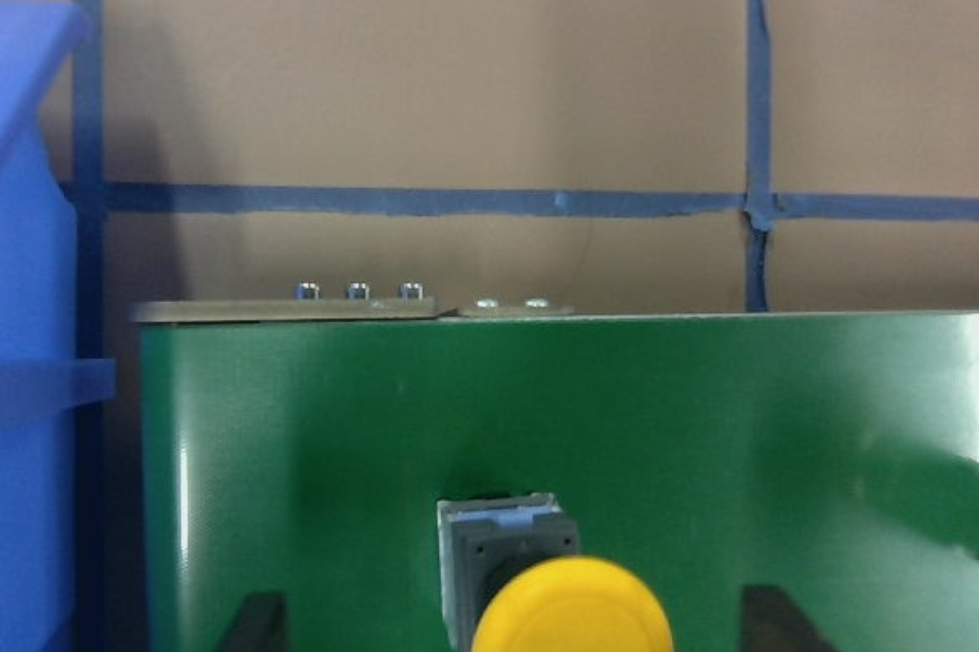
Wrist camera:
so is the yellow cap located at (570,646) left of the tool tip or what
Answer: no
